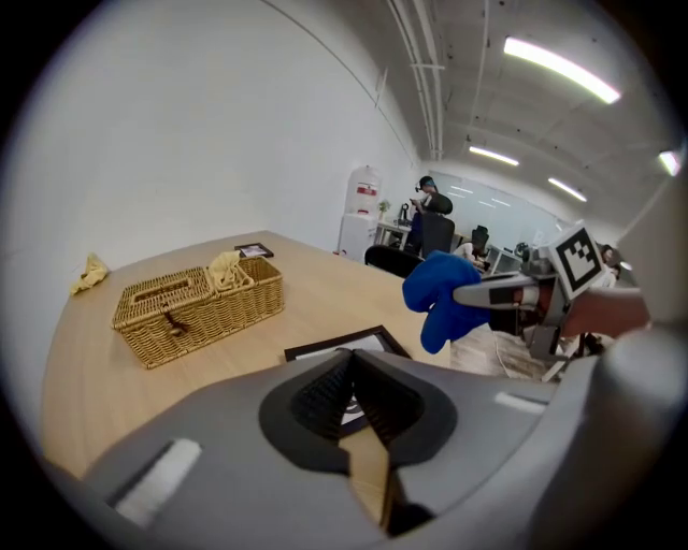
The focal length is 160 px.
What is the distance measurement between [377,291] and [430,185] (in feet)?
7.247

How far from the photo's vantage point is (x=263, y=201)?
855 millimetres

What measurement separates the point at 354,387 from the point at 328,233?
5.041 ft

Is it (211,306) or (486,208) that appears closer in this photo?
(211,306)

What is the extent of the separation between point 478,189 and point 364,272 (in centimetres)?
537.6

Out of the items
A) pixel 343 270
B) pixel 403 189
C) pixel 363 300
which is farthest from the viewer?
pixel 403 189

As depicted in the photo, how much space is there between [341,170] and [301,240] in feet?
2.540

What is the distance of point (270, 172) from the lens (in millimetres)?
809

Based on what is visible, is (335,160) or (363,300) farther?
(335,160)

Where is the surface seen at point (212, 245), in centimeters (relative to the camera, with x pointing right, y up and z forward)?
(-60.6, 13.7, 61.5)

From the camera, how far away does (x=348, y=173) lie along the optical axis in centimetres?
147.3

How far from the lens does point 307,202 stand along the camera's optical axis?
3.842ft

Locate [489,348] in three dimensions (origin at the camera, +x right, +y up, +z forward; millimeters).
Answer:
(1528, -776, 1288)

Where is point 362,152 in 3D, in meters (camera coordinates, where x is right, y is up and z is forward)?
(0.197, 1.363, 1.531)

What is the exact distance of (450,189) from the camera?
3987 millimetres

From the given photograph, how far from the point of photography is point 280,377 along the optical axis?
68 mm

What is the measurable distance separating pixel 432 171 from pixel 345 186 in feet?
14.216

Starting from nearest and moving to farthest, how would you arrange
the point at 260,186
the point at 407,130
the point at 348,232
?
the point at 260,186, the point at 348,232, the point at 407,130

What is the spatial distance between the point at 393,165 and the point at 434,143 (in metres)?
2.212

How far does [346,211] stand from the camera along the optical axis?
165.0 cm

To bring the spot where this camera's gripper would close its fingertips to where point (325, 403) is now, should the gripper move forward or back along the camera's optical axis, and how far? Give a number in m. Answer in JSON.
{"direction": "back", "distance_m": 0.035}

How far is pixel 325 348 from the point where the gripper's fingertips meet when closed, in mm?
173

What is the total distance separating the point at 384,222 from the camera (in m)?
2.247

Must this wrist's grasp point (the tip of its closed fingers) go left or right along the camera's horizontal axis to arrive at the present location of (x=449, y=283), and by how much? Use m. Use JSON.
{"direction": "right", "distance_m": 0.131}

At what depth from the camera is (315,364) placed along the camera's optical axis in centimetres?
8.5

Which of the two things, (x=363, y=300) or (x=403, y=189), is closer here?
(x=363, y=300)

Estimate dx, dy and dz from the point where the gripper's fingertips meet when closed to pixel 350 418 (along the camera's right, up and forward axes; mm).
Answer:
(0, -128, 56)
